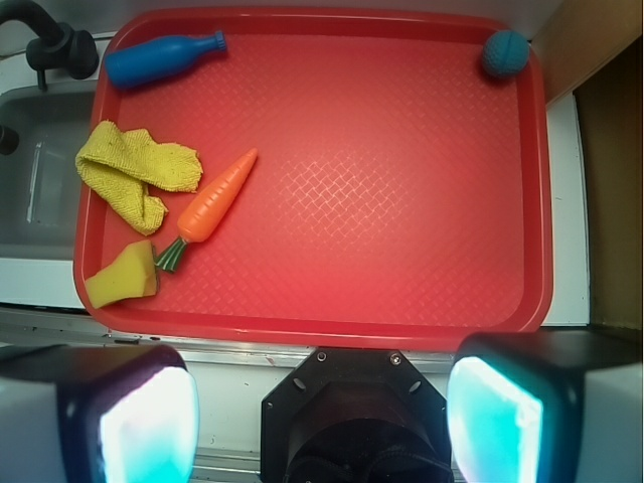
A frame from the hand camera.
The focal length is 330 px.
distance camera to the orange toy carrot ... 27.9 cm
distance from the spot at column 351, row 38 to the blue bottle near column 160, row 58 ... 17.7 cm
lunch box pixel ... not in the image
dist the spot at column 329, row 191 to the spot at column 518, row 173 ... 17.2 cm
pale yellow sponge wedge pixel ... column 119, row 280
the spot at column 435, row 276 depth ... 28.2 cm
